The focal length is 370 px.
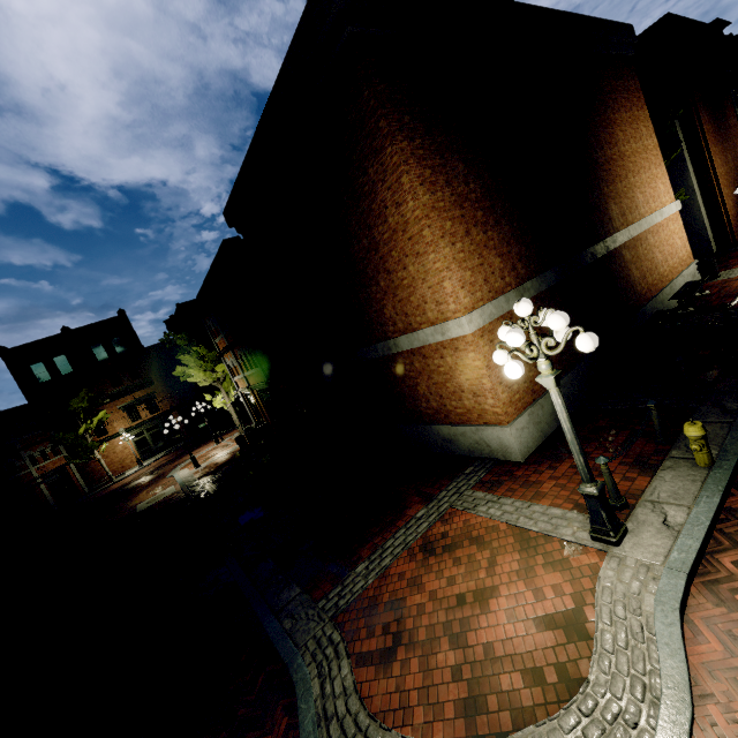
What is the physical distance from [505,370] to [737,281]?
15166 millimetres

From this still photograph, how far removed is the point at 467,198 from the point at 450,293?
7.78ft

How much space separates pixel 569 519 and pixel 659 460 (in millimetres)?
2059

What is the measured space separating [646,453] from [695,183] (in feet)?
68.3

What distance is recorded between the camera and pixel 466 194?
8.44 m

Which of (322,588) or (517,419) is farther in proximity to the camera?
(517,419)

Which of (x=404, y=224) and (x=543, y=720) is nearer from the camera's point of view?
(x=543, y=720)

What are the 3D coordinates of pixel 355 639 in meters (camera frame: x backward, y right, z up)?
(-5.59, -0.20, -4.10)

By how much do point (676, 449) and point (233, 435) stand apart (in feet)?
95.1

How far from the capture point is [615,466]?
6797mm

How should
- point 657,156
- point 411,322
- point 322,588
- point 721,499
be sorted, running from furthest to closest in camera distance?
point 657,156
point 411,322
point 322,588
point 721,499

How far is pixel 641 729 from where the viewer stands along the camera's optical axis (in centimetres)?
337

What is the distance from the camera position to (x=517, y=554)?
5805 millimetres

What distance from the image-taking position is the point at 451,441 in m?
9.90

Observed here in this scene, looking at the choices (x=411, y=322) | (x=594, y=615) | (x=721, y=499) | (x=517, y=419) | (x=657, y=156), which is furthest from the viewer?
(x=657, y=156)

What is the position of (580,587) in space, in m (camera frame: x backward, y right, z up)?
(-4.85, 2.78, -2.87)

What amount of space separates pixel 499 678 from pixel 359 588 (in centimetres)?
285

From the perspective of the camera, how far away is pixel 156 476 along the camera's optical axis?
1101 inches

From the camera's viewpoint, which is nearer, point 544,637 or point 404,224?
point 544,637

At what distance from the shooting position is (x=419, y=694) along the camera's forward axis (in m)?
4.52

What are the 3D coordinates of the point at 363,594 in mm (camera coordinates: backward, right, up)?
(-6406, -90, -3914)

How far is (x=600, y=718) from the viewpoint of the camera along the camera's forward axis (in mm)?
3561

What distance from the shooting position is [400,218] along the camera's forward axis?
320 inches
